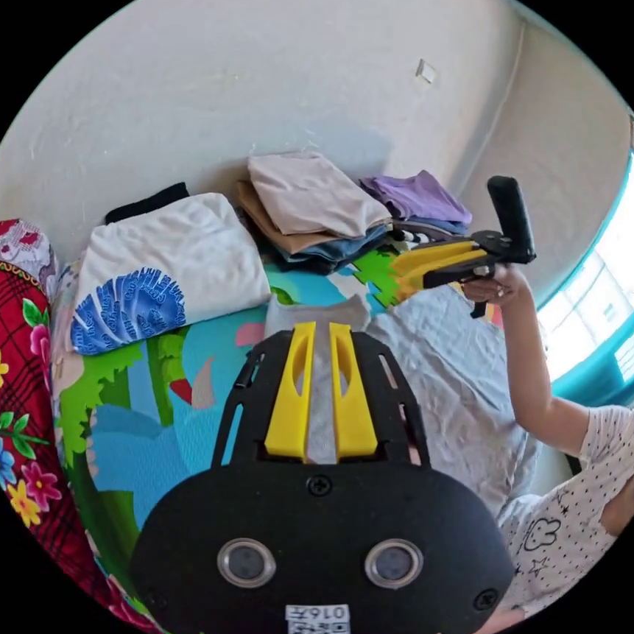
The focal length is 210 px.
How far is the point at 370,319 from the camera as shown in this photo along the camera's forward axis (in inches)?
16.20

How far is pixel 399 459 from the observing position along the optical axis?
0.05m

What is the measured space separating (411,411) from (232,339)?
1.103ft

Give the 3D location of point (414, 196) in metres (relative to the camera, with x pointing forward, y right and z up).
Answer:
(0.635, 0.350, 0.441)

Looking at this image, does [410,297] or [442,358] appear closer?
[442,358]

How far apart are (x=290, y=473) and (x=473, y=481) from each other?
0.43 metres

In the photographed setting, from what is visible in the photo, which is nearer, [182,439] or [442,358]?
[182,439]

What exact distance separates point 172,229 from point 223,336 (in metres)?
0.26

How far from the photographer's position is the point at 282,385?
8.1 centimetres

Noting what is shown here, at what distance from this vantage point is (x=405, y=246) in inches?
24.18

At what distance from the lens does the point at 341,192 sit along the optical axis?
1.644 ft

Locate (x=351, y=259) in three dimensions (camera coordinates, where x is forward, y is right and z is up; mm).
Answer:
(544, 93, 156)

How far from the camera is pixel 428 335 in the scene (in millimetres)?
425

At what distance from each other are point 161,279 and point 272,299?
20.6cm

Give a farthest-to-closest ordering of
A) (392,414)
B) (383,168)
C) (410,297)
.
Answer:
(383,168) > (410,297) > (392,414)

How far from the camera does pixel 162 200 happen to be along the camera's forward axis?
1.375 ft

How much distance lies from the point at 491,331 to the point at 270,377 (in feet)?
2.18

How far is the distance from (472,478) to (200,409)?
48.1cm

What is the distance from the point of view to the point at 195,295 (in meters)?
0.32

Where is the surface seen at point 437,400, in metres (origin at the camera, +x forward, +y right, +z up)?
(0.333, 0.226, -0.158)

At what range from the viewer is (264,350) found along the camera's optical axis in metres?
0.10

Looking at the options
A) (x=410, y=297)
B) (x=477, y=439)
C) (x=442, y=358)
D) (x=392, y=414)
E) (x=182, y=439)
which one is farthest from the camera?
(x=410, y=297)

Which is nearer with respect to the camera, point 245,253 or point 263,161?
point 245,253
